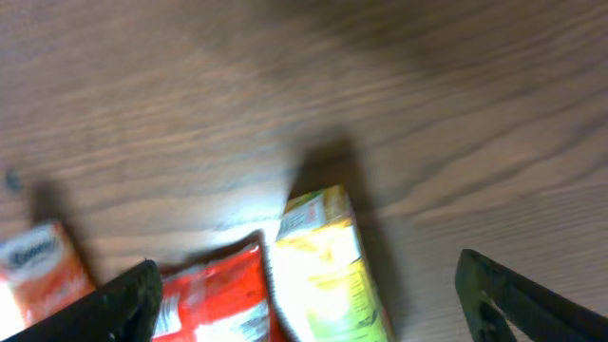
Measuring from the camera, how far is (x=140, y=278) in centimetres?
8.4

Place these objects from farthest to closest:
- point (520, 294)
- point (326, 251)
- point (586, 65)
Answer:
1. point (586, 65)
2. point (326, 251)
3. point (520, 294)

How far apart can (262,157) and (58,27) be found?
0.469 feet

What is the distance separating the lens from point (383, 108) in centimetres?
18.3

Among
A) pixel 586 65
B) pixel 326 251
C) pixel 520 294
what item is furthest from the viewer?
pixel 586 65

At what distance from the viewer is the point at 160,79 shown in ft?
0.607

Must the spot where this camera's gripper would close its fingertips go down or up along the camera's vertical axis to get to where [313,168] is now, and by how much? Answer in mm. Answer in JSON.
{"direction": "up", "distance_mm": 35}

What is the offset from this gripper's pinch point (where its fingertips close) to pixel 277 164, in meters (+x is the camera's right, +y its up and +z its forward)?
(-0.014, 0.038, 0.098)

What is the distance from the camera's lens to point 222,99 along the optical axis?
18.6 centimetres

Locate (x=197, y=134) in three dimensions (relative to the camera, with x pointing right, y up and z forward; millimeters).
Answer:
(-65, 22, 192)

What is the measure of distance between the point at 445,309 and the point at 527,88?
150 millimetres

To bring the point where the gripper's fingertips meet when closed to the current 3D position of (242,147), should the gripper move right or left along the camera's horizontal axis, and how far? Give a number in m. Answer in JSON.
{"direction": "left", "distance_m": 0.036}

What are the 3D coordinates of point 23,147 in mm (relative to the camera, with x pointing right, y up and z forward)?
(-181, 14, 199)

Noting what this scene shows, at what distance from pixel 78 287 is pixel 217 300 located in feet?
0.329

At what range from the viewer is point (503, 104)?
0.586 ft

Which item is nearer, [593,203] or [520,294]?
[520,294]

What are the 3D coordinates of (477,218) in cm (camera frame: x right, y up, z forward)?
(11.2, -3.1, 19.5)

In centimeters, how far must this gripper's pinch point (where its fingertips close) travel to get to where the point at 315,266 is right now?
5.2

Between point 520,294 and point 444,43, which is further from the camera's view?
point 444,43

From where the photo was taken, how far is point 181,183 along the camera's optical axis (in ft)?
0.653

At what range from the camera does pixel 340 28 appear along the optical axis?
17.4 cm

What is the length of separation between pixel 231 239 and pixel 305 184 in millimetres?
63

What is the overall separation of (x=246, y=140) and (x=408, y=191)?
10.6 cm

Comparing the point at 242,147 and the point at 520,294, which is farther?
the point at 242,147

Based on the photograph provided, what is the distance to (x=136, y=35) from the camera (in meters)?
0.180

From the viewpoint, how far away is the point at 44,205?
8.18 inches

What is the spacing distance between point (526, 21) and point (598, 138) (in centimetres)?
8.2
